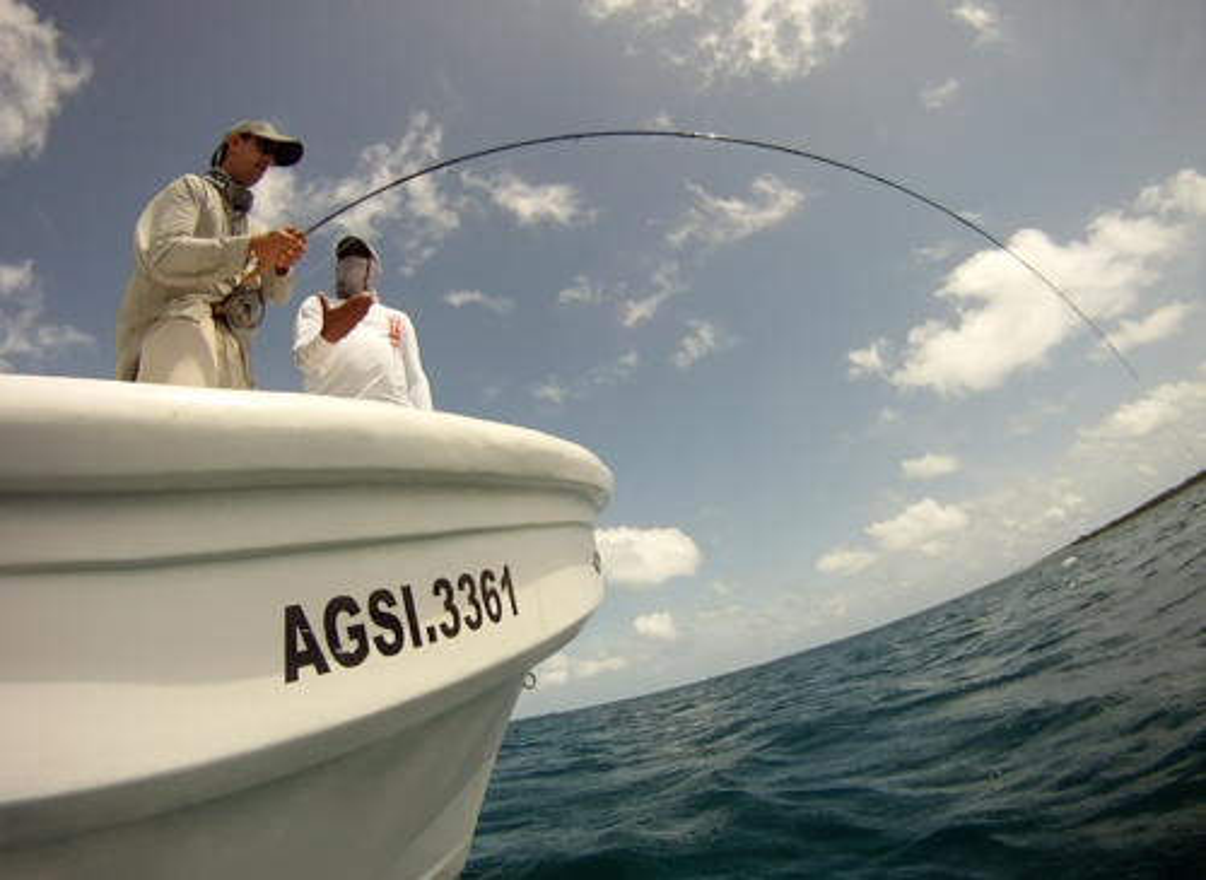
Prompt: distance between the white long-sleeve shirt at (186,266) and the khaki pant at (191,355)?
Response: Approx. 0.9 feet.

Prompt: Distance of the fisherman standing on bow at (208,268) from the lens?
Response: Approx. 6.7 feet.

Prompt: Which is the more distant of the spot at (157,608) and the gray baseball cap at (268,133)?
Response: The gray baseball cap at (268,133).

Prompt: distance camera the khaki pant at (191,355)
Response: Approx. 6.9 feet.

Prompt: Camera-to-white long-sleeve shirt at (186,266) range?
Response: Approx. 6.7 feet.

